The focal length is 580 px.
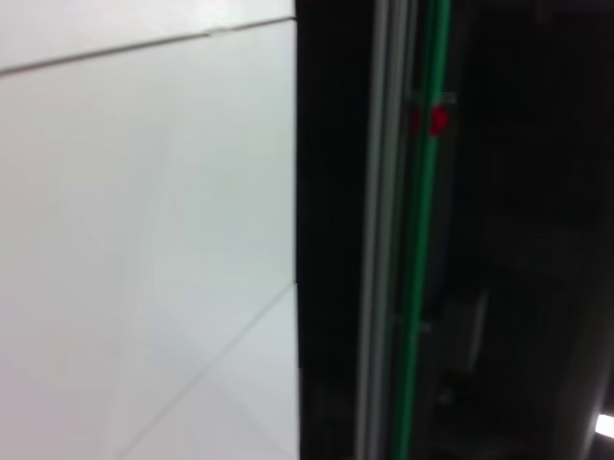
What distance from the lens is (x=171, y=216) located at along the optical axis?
619 millimetres

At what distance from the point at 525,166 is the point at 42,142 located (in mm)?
2283

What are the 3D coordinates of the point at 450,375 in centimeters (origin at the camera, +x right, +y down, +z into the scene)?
(77.1, 73.5, 302.8)

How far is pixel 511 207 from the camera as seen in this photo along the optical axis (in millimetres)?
2518

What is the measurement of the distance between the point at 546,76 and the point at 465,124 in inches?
13.63

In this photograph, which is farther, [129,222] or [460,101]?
[460,101]

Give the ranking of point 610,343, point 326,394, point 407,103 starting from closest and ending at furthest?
1. point 407,103
2. point 610,343
3. point 326,394

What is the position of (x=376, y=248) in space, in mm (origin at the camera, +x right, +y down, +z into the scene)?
(316, 66, 2437)

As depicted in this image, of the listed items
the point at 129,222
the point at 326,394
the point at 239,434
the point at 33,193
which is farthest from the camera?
the point at 326,394

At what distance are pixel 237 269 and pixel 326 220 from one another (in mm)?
1953

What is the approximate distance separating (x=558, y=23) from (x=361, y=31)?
734 millimetres

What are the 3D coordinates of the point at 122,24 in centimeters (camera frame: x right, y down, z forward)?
(-15.2, -17.8, 50.2)

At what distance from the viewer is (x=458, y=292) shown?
9.065ft

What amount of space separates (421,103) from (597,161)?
0.752m

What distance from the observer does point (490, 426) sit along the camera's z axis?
3.036 m

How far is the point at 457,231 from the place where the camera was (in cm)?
265.4

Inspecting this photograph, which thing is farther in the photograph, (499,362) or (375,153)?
(499,362)

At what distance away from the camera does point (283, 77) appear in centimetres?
77.8

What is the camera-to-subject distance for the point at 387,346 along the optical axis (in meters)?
2.693

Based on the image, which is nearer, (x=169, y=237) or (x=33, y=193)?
(x=33, y=193)

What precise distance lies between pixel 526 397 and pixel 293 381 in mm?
2205

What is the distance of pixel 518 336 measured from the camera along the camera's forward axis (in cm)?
275.2

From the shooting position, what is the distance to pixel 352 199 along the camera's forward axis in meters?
2.600
